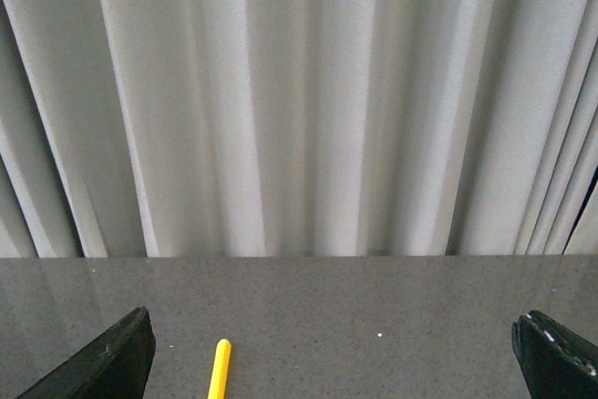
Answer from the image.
| fingertip approach offset of the yellow marker at (217, 387) | 225 millimeters |
| planar TCP move to the yellow marker at (217, 387) | 82 millimeters left and 295 millimeters down |
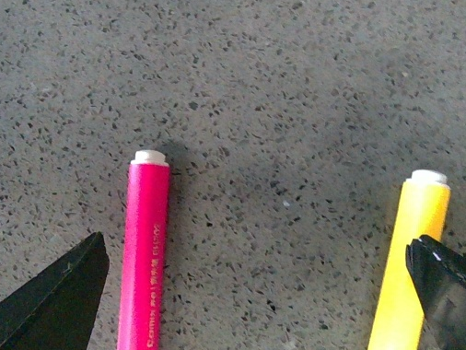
| fingertip approach offset of the pink pen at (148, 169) | 45 millimeters |
